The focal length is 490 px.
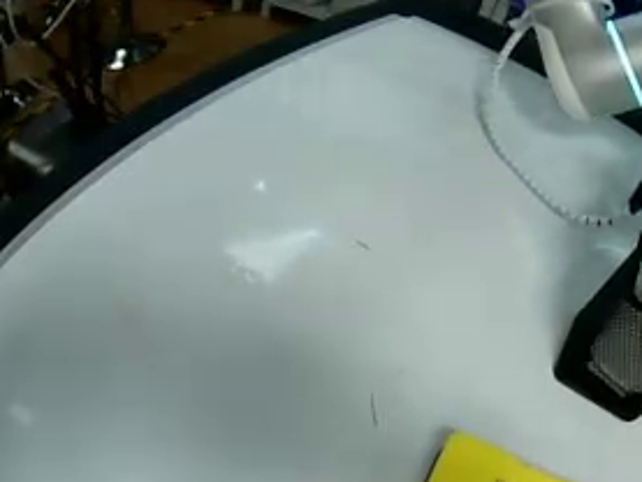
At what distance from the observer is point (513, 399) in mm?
278

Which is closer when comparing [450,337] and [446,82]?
[450,337]

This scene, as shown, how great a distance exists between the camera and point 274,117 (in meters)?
0.462

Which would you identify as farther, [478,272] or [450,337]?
[478,272]

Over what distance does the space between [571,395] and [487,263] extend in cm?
12.0

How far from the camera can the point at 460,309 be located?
1.065ft

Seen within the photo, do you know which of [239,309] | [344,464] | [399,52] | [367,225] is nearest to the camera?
[344,464]

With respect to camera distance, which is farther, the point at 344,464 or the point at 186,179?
the point at 186,179

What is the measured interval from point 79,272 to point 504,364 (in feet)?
1.010

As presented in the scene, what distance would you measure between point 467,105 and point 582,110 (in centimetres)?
13.8

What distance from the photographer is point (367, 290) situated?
330 mm

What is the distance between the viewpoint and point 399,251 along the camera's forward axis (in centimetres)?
35.7

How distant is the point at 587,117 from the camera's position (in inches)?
16.37

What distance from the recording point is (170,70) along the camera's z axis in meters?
2.043

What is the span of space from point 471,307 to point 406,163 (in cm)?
15.8

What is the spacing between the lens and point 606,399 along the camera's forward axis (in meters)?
0.273

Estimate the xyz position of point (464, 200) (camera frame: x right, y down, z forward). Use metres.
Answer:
(0.119, -0.036, 0.405)

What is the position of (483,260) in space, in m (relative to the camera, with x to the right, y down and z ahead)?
(0.122, 0.014, 0.358)

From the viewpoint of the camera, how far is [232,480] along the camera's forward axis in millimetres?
239

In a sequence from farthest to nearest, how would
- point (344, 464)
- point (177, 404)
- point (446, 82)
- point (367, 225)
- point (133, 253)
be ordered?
1. point (446, 82)
2. point (367, 225)
3. point (133, 253)
4. point (177, 404)
5. point (344, 464)

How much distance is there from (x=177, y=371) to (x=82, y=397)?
0.066 meters

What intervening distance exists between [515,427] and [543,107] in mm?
429

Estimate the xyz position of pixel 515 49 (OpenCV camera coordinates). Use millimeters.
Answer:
(261, -303, 664)
